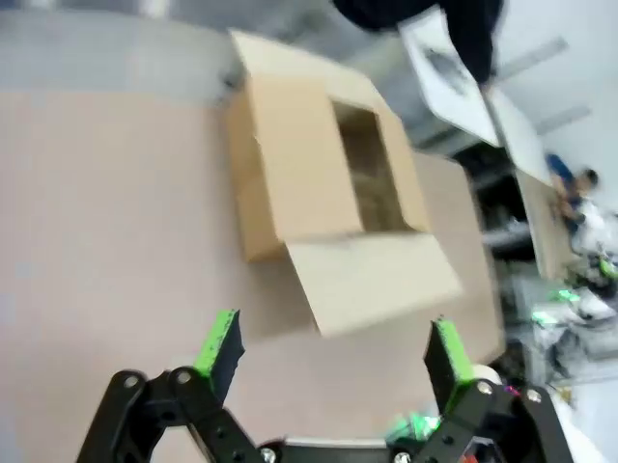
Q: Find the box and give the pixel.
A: x=323, y=184
